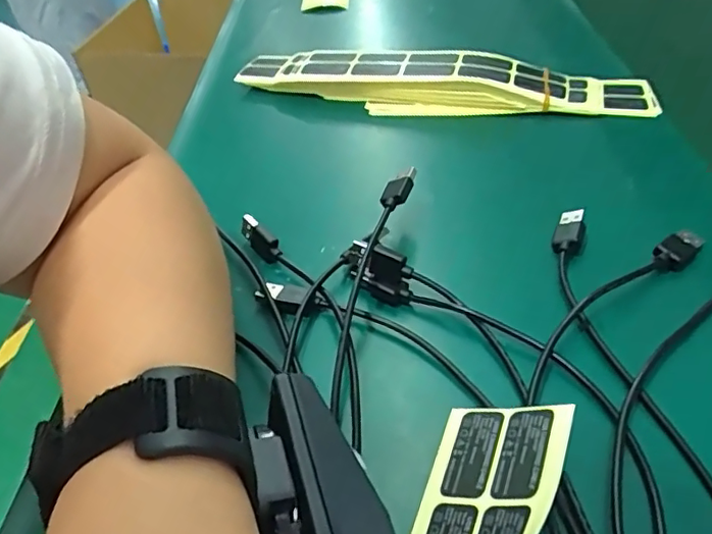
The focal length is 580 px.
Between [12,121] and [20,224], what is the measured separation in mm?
36

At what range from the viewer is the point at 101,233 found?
227 mm

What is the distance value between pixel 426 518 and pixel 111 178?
0.181 metres

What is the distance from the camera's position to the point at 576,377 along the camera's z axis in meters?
0.243

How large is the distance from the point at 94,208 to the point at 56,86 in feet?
0.152

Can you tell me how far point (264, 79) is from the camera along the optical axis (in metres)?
0.455

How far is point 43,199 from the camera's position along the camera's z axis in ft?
0.694

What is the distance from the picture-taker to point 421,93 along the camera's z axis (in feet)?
1.359

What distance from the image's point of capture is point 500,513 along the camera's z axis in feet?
0.626

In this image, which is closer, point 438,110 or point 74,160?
point 74,160

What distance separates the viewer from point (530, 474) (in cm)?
19.7

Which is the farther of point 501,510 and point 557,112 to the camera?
point 557,112

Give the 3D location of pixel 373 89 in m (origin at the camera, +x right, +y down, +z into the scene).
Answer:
(0.013, -0.130, 0.423)

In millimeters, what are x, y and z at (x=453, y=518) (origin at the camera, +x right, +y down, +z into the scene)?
(34, 87, 201)

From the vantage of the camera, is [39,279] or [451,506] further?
[39,279]

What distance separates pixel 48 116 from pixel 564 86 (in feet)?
1.098

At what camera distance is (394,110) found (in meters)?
0.434

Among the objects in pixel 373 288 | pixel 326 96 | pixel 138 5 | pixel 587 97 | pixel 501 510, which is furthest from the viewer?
pixel 138 5

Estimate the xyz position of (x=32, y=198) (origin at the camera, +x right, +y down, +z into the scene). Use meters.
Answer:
(-0.116, -0.025, 0.208)

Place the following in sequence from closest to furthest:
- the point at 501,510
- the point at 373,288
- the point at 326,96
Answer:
the point at 501,510
the point at 373,288
the point at 326,96

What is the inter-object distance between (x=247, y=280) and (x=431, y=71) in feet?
0.725

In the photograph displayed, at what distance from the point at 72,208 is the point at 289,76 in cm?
26.1

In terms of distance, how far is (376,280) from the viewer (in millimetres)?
284
